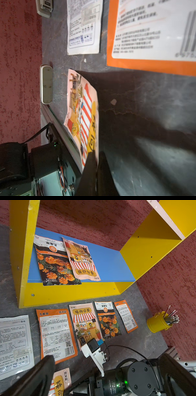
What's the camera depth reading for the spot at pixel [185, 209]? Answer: about 38.9 centimetres
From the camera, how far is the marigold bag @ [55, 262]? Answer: about 34.2 centimetres
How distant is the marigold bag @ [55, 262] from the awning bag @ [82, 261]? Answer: about 10.5 centimetres
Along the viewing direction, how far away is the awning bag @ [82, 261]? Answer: about 41.2 centimetres
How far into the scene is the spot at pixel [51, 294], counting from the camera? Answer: about 44.0 centimetres
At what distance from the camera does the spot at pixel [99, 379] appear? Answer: about 26.0 centimetres
